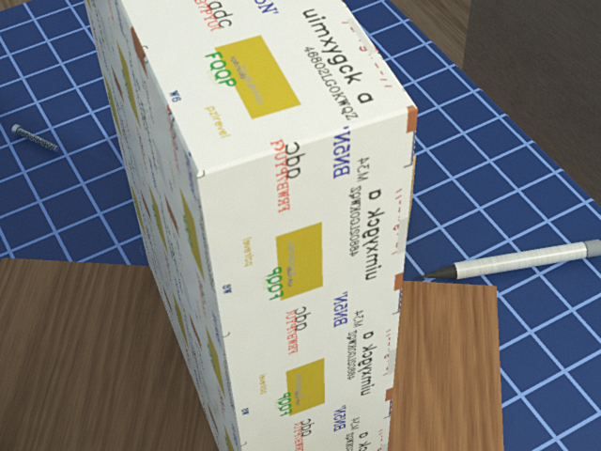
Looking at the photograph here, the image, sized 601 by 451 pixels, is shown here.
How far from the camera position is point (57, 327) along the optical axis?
48.5 cm

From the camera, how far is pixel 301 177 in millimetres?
239

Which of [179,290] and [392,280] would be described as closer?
[392,280]

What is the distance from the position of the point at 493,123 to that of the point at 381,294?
30.2 centimetres

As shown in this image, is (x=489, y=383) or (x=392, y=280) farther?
(x=489, y=383)

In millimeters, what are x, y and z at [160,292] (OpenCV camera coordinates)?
(-71, 34, 492)

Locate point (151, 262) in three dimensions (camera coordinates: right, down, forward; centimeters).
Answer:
(-7.4, 1.8, 48.2)

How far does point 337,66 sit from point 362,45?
0.033 feet

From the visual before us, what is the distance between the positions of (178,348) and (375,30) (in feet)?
0.862

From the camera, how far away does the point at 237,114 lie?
0.236m

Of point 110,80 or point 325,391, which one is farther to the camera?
point 110,80

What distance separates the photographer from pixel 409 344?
1.551 feet

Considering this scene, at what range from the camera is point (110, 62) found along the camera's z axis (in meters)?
0.351

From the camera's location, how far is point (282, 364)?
300 mm

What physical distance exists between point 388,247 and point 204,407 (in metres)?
0.198

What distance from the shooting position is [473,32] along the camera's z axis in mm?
925

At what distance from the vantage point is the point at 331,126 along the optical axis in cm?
23.3
